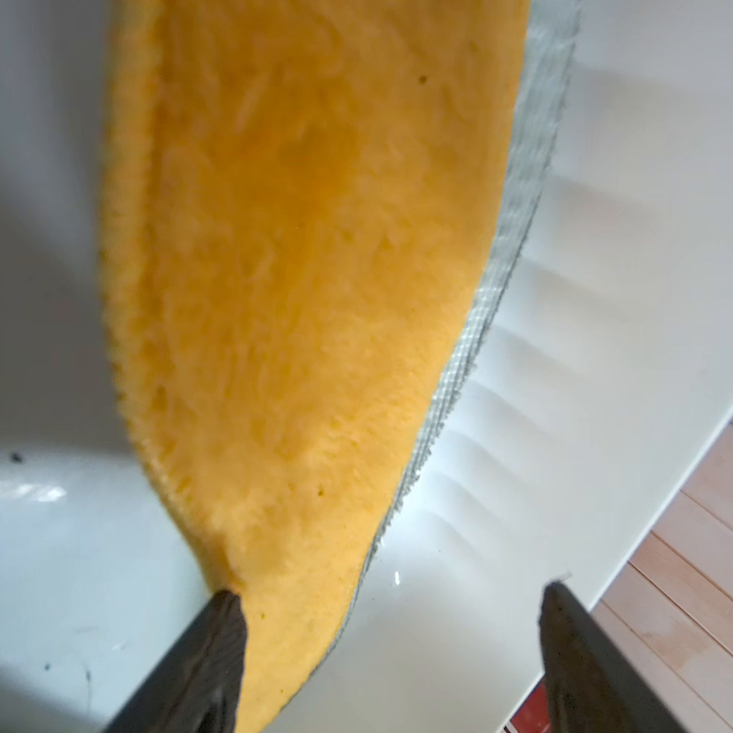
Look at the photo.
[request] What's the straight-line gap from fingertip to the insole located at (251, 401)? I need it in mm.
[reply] About 49 mm
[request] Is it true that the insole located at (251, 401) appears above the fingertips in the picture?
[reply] Yes
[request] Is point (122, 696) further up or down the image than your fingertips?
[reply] Down
